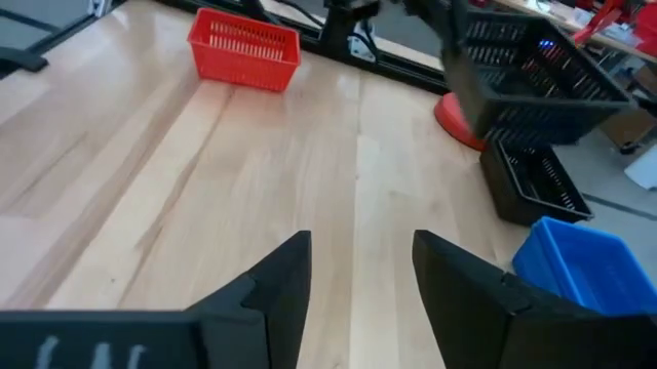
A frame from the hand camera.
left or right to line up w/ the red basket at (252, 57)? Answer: The red basket at (252, 57)? left.
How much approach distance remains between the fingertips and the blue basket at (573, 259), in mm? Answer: 254 mm forward.
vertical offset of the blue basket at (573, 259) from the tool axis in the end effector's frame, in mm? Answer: Go 170 mm down.
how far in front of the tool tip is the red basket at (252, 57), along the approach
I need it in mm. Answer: 384 mm from the fingertips.
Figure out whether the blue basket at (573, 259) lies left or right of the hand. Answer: It's right for the blue basket at (573, 259).
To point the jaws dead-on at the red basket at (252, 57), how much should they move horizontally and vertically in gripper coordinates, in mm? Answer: Move the gripper 117 mm left and 62 mm up.
